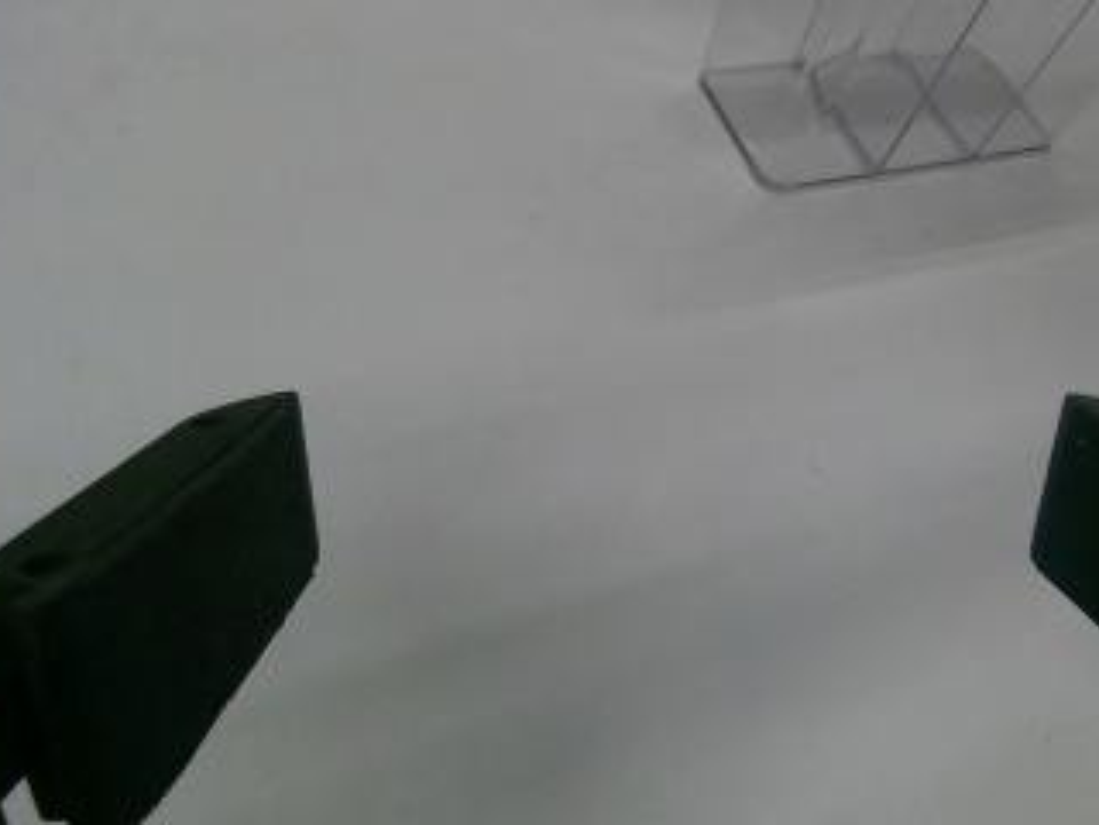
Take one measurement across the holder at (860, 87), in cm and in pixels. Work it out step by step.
Actual span ~ 13.3 cm
Opposite edges: (709, 94), (1093, 94)
Span in pixels = 1093 - 709 = 384 px
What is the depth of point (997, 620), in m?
0.183
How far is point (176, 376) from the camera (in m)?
0.176
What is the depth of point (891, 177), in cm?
25.3
